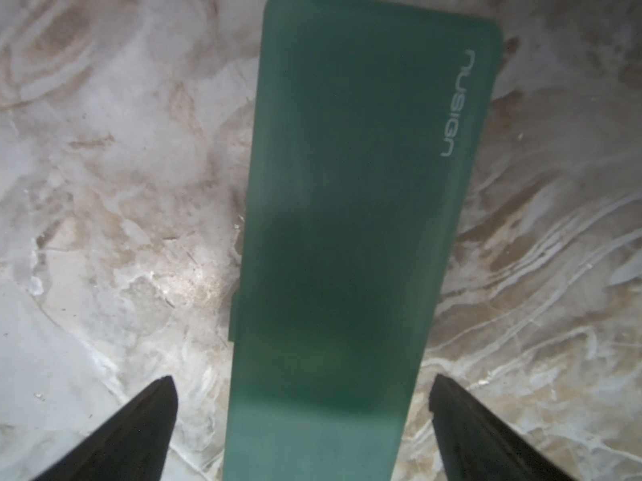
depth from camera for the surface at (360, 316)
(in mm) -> about 96 millimetres
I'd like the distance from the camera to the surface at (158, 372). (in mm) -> about 127 millimetres
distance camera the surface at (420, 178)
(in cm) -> about 9 centimetres
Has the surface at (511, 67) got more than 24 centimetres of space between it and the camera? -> no
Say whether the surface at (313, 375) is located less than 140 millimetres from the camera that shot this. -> yes
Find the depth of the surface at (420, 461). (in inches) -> about 6 inches
